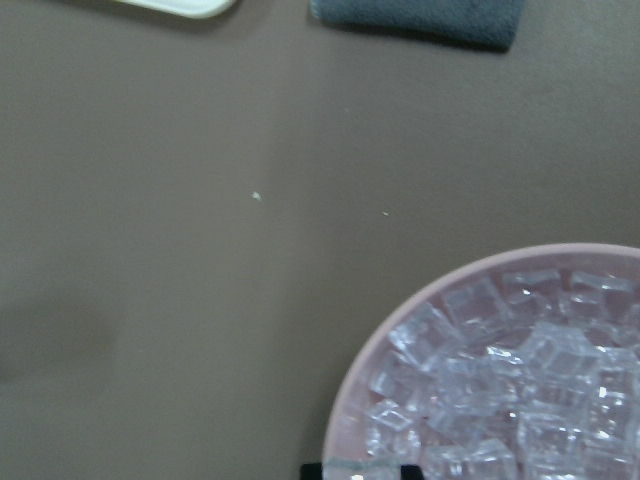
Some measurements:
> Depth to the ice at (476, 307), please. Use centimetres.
21.9
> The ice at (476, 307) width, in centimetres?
2.7
